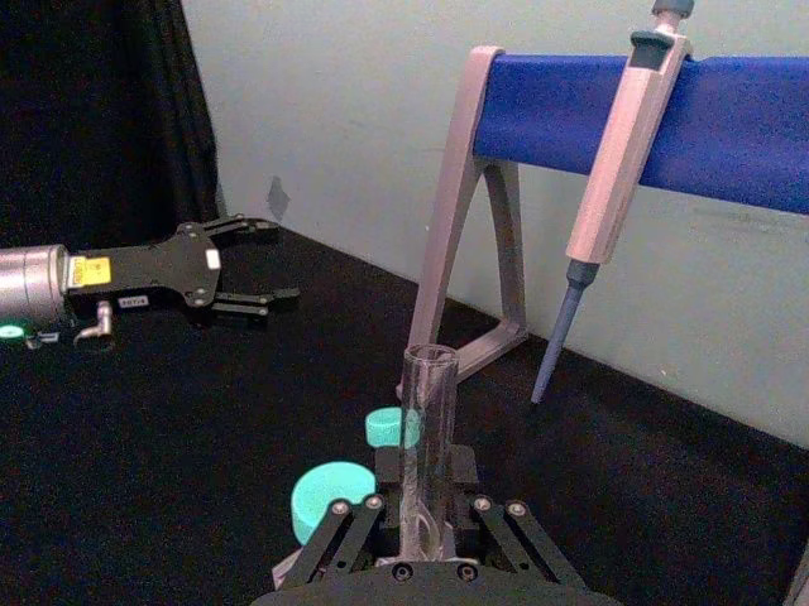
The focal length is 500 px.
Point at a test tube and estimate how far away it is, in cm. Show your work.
Location: (436, 415)
Edges: (399, 451), (448, 453)
Span in pixels = √((448 − 399)² + (453 − 451)²) = 49 px
Real span ≈ 1.4 cm
Depth = focal length × real span ÷ span in pixels = 500 × 1.4 ÷ 49 = 14.3 cm
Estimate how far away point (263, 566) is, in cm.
29.1
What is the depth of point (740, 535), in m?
0.309
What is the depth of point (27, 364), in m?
0.482
